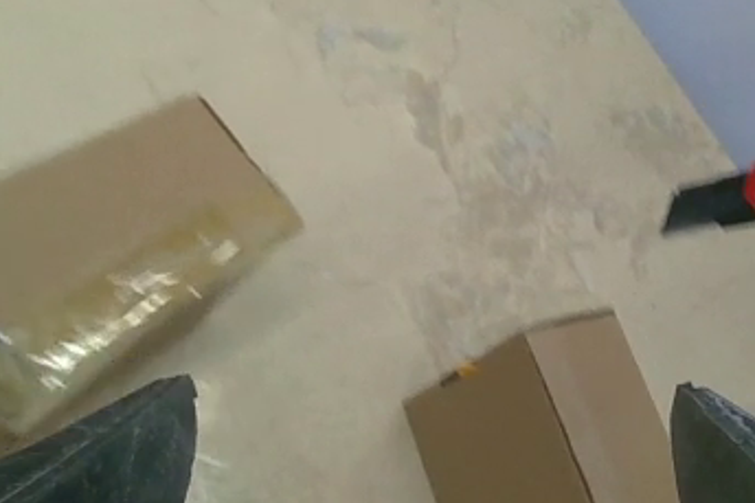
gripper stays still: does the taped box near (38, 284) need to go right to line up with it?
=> Yes
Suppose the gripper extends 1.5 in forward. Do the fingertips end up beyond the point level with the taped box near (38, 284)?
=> No
